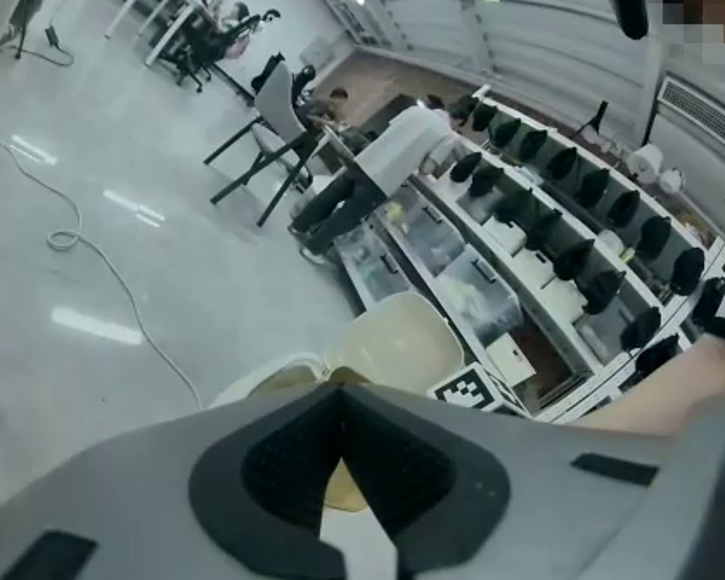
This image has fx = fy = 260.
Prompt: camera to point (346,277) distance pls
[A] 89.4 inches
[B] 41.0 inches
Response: A

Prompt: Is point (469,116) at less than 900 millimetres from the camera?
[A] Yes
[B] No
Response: B

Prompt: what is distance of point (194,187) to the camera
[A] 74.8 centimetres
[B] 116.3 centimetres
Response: B

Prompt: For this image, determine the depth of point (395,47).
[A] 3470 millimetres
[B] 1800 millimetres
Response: A

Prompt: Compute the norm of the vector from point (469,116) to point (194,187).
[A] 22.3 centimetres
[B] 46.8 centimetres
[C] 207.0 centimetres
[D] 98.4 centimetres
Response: C

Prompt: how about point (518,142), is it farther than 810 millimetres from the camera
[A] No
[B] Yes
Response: B

